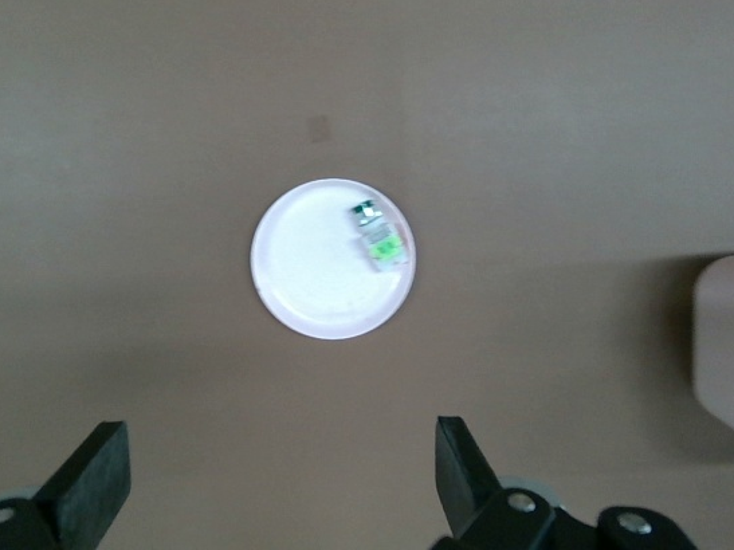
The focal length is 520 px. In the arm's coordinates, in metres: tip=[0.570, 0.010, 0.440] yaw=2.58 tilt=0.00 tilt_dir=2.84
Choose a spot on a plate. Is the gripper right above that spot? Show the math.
Plate: pixel (316, 275)
Where the gripper would land: (309, 254)
Error right in the picture ≈ 0.006 m
Error up in the picture ≈ -0.025 m
Picture right, in the arm's axes = (cos(yaw), sin(yaw)) = (cos(2.58), sin(2.58)) = (-0.846, 0.533)
Picture up, in the arm's axes = (-sin(yaw), cos(yaw)) = (-0.533, -0.846)
Move = error right × picture right + error up × picture up = 0.006 × (-0.846, 0.533) + (-0.025) × (-0.533, -0.846) = (0.008, 0.024) m
Goal = tip + move = (0.570, 0.010) + (0.008, 0.024) = (0.578, 0.034) m
Length of the move = √(0.008² + 0.024²) = 0.025 m
Lined up (within 0.02 m)? 0.025 ≥ 0.02, so no
